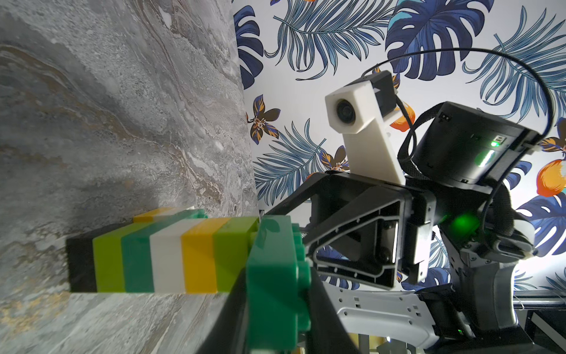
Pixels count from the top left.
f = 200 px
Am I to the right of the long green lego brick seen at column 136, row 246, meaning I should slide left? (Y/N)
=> Y
